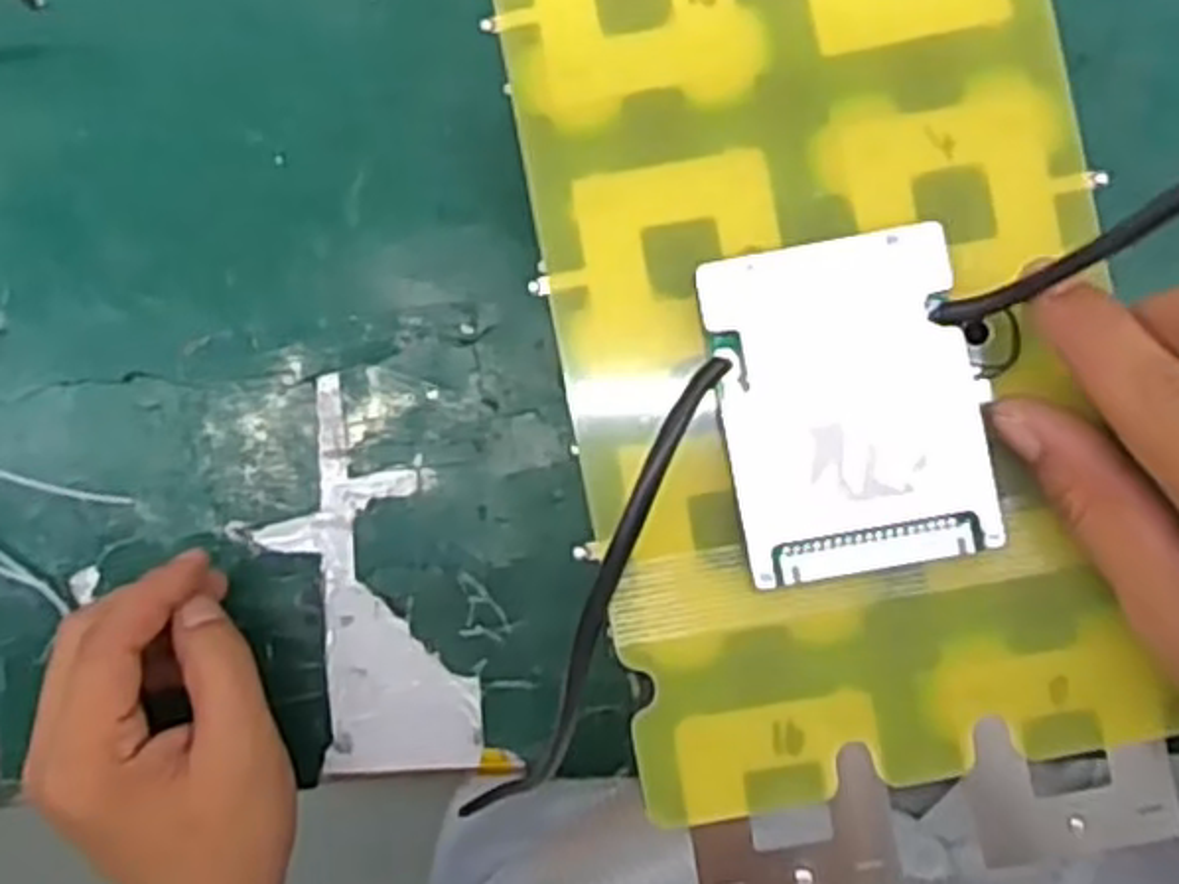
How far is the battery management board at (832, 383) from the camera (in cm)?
28.9
